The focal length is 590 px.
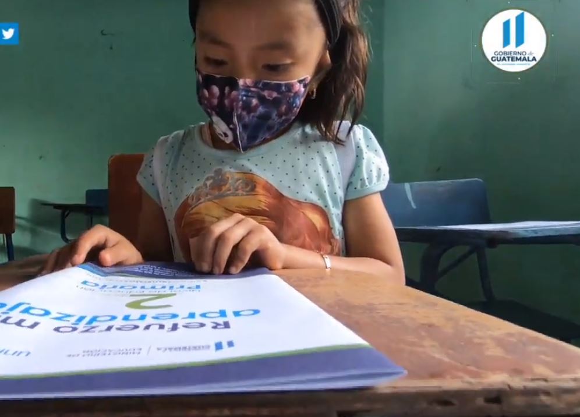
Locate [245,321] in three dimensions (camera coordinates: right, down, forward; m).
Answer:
(-0.02, 0.06, 0.30)

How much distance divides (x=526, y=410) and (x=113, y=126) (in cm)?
319

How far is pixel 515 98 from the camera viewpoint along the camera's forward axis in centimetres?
209

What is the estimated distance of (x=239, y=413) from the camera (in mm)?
209

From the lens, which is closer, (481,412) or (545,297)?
(481,412)

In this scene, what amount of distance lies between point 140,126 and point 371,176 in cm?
251

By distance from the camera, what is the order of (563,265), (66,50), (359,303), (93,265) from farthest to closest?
(66,50) > (563,265) > (93,265) > (359,303)

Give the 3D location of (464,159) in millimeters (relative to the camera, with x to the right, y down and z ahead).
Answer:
(654, -182, 2199)

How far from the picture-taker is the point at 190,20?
0.89 m

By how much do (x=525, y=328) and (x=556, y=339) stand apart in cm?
3

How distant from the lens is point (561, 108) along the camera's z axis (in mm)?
1980

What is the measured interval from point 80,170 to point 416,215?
209cm

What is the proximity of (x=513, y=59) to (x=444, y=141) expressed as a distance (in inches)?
14.9

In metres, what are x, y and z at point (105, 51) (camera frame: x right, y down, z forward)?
(-1.00, -0.85, 3.17)

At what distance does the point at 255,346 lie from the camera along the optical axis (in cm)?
25

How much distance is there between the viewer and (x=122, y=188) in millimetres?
1273

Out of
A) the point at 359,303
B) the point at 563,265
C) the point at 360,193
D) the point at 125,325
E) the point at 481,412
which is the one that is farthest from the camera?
the point at 563,265

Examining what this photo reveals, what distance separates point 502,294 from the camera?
2.05 m

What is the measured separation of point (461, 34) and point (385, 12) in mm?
432

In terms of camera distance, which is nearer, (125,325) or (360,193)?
(125,325)

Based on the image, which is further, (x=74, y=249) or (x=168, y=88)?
(x=168, y=88)

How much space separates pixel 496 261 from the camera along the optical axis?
206 cm

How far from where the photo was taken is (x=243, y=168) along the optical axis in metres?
0.89
